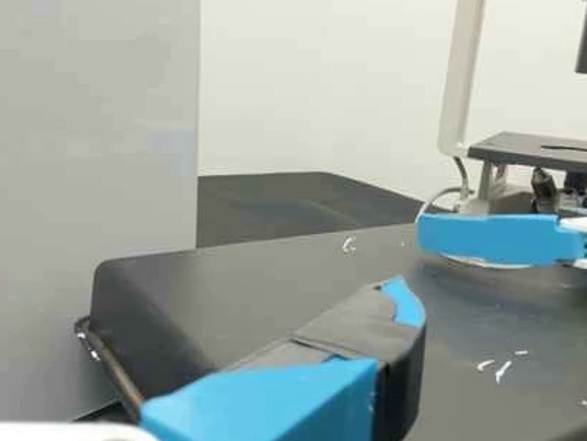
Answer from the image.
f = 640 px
Relative to the camera, the spot at pixel 268,70 sits at a depth of 49.5 in.
The camera is separated from the spot at pixel 359,193 by 46.0 in.
Of the spot at pixel 567,127 and the spot at pixel 116,127, the one with the larger depth is the spot at pixel 567,127.
In this image, the depth of the spot at pixel 460,373 is roughly 11.8 in.
The distance between the camera and the spot at pixel 505,93 comes out to 41.6 in.
The distance between the lens and the spot at pixel 165,165 is 18.0 in.
Measured point to point, the spot at pixel 165,165 and the spot at pixel 567,127 are 29.3 in apart.
Straight-line distance, the spot at pixel 505,93 to the spot at pixel 359,193: 11.7 in.
